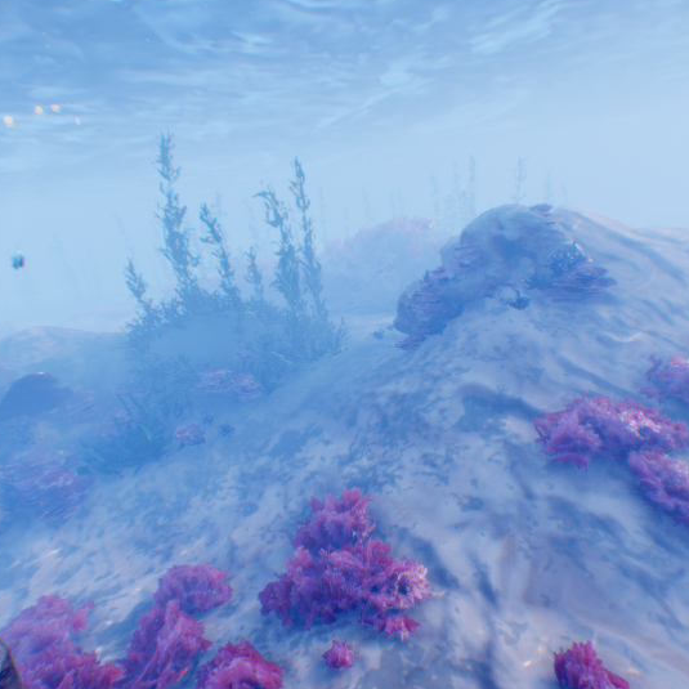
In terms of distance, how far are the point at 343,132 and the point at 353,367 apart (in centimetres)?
3286

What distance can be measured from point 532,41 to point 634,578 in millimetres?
27129

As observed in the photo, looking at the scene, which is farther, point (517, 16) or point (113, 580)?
point (517, 16)

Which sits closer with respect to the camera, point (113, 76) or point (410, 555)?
point (410, 555)

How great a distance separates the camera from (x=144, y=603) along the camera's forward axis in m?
7.97

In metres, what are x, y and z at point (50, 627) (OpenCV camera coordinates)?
(-5.03, 4.88, 7.09)

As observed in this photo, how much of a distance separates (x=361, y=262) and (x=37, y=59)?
1679cm

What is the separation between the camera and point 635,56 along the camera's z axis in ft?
92.9

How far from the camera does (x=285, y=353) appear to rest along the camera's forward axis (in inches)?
653

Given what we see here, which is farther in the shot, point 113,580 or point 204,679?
point 113,580

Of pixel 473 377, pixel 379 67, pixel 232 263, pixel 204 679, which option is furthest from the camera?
pixel 232 263

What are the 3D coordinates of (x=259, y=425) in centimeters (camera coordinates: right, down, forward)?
(-269, 262, 1315)

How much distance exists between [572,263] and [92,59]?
2039cm

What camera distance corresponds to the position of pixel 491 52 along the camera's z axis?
23.7 meters

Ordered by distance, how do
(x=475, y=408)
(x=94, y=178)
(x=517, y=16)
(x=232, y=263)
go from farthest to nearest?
(x=94, y=178), (x=232, y=263), (x=517, y=16), (x=475, y=408)

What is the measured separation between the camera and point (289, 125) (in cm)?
3426

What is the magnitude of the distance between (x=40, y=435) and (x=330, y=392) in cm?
907

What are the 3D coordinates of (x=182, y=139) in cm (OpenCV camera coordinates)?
(-1276, -1610, 3397)

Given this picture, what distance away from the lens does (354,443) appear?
33.8 ft

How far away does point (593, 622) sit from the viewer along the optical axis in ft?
16.9

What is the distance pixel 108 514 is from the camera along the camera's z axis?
37.2 ft

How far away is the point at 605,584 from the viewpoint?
18.1ft

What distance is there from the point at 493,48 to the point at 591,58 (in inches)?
381
